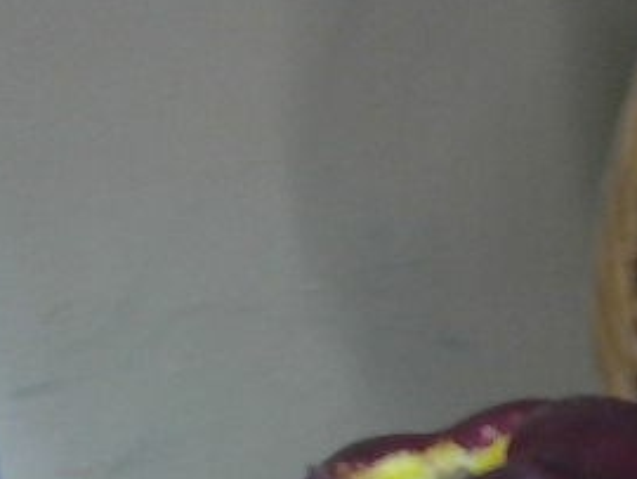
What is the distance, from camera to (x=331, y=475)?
14.2cm

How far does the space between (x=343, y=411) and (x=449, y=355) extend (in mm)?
32

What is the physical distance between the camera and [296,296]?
28.8 cm

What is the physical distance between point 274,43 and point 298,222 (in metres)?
0.045

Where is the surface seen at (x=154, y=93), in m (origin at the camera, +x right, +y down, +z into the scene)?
(-0.040, -0.036, 0.281)

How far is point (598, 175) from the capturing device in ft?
0.929

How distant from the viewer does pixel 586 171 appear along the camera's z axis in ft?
0.928

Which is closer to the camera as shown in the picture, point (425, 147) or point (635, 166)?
point (635, 166)

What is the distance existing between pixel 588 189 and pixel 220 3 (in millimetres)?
104

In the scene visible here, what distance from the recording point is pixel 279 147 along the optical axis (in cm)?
28.3

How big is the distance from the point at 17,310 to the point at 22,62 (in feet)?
0.204

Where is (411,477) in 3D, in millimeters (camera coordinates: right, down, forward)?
(12, 30, 136)

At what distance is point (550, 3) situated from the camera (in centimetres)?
27.7

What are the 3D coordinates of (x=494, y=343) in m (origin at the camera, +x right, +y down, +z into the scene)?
(0.047, 0.028, 0.289)

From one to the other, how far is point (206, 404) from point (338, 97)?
88mm

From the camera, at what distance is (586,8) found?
0.277 m

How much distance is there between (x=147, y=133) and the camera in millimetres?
283

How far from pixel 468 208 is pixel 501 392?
0.051 m

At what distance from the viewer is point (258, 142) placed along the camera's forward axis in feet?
0.928

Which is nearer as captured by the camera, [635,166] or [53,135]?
[635,166]
